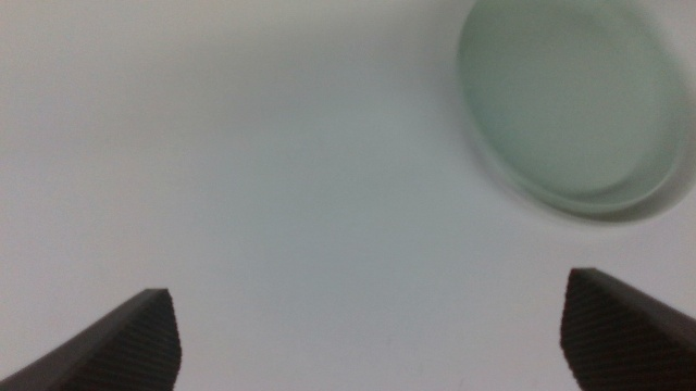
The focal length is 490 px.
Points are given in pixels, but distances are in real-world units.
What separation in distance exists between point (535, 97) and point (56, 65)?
39.0 cm

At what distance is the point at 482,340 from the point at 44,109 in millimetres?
370

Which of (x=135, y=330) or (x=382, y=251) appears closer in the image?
(x=135, y=330)

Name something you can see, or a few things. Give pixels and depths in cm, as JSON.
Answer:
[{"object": "green bowl", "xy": [571, 103], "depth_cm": 40.2}]

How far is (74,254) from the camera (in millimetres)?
340

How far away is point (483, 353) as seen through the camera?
0.332 metres

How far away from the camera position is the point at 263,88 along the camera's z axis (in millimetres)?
399

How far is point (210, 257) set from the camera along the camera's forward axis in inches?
13.49

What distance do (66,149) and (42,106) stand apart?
0.151ft

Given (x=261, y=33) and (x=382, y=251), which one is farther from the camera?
(x=261, y=33)

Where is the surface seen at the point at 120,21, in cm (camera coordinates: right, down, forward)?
(-19.8, -15.0, 42.0)

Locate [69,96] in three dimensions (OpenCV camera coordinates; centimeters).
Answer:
(-22.4, -8.0, 38.9)

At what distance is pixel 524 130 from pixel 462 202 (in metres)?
0.081

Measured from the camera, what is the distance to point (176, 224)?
351mm

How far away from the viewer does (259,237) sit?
13.76 inches

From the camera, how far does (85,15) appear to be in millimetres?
420

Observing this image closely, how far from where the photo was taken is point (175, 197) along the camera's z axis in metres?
0.358

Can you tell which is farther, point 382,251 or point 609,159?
point 609,159
